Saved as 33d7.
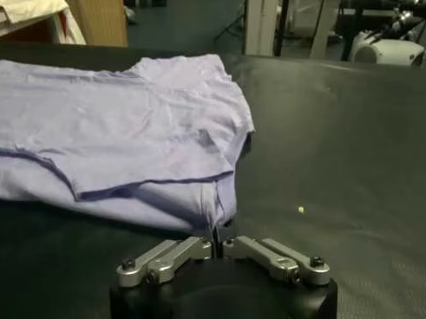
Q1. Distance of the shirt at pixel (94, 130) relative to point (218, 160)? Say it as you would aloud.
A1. Seventeen centimetres.

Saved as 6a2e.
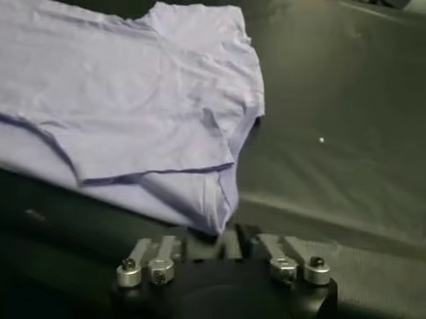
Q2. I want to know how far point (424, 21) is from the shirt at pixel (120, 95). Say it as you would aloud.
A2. Fifty-seven centimetres.

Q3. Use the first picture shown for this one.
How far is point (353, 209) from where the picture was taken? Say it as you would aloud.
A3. Twenty-seven centimetres.

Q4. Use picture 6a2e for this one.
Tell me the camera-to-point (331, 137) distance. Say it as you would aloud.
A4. Thirty-five centimetres.

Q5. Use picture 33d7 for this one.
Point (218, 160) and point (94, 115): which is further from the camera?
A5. Point (94, 115).

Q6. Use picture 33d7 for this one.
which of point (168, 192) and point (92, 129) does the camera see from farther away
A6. Point (92, 129).

